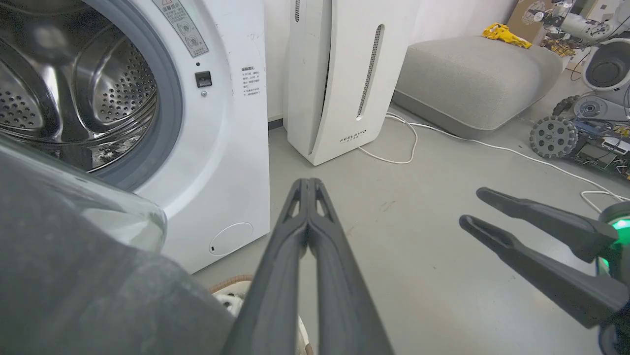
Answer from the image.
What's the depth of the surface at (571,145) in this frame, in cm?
Approximately 106.6 centimeters
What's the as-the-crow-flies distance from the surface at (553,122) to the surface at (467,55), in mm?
Approximately 526 millimeters
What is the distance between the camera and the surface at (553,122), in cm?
Approximately 109.9 centimeters
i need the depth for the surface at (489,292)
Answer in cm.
Approximately 64.7 centimeters
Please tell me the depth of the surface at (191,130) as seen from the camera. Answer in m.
Approximately 0.388 meters
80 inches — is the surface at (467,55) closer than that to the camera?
Yes
